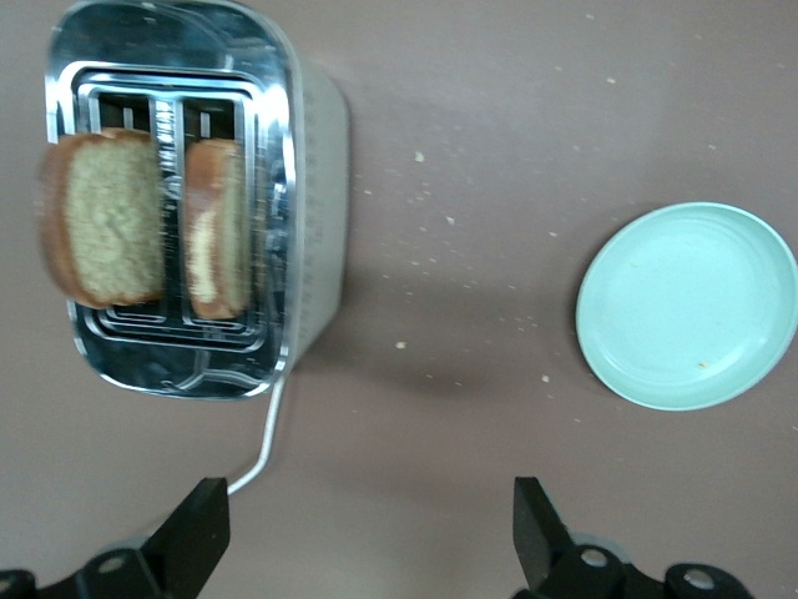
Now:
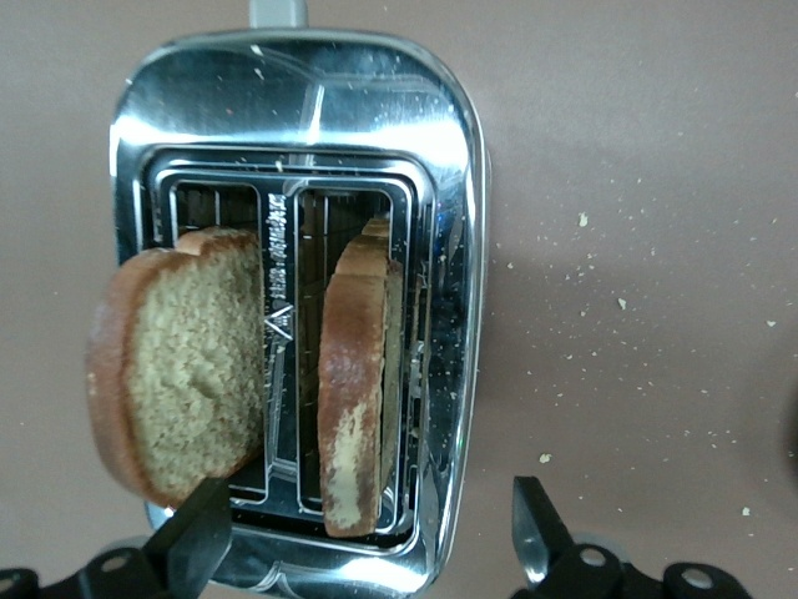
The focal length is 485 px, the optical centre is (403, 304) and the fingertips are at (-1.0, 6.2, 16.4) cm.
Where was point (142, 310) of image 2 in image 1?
[71, 162]
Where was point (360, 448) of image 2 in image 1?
[210, 239]
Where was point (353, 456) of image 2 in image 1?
[205, 244]
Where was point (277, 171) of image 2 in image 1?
[164, 86]
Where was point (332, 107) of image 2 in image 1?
[198, 44]
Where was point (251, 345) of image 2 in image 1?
[152, 213]
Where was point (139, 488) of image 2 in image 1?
[69, 282]
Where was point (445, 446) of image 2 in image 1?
[282, 269]
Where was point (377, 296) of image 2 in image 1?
[219, 154]
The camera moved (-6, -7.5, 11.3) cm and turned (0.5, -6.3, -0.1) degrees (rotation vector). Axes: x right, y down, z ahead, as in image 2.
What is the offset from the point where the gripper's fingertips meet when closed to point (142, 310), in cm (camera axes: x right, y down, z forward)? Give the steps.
Same point in image 1: (71, 162)
Lens distortion: small
Corrected for the turn = (71, 162) rotated by (-0.5, 6.3, 0.1) degrees = (145, 175)
Parallax in y = 175 - 310 = -135 px
Pixels from centre = 175 - 304 = -129 px
Depth = (focal length · move down - pixels from centre · move ahead) / parallax = (485 · (-7.5) - (-129) · 11.3) / (-135) = (-3637.5 - (-1457.7)) / (-135) = -2179.8 / (-135) = 16.1 cm
Right of the camera = (x - centre x) · depth / focal length = (142 - 403) · 16.1 / 485 = -8.7 cm
Down from the camera = (y - centre y) · depth / focal length = (310 - 304) · 16.1 / 485 = 0.2 cm
Offset = (right, down, depth) - fingertips = (-8.7, 0.2, 16.1) - (-1.0, 6.2, 16.4) = (-7.7, -6.0, -0.3) cm
Between the fingers? no
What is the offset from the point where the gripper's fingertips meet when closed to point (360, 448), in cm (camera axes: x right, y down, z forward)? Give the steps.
Same point in image 1: (210, 239)
Lens distortion: small
Corrected for the turn = (210, 239) rotated by (-0.5, 6.3, 0.1) degrees = (270, 245)
Parallax in y = 245 - 448 = -203 px
Pixels from centre = 245 - 304 = -59 px
Depth = (focal length · move down - pixels from centre · move ahead) / parallax = (485 · (-7.5) - (-59) · 11.3) / (-203) = (-3637.5 - (-666.7)) / (-203) = -2970.8 / (-203) = 14.6 cm
Right of the camera = (x - centre x) · depth / focal length = (360 - 403) · 14.6 / 485 = -1.3 cm
Down from the camera = (y - centre y) · depth / focal length = (448 - 304) · 14.6 / 485 = 4.3 cm
Offset = (right, down, depth) - fingertips = (-1.3, 4.3, 14.6) - (-1.0, 6.2, 16.4) = (-0.3, -1.9, -1.8) cm
Between the fingers? no
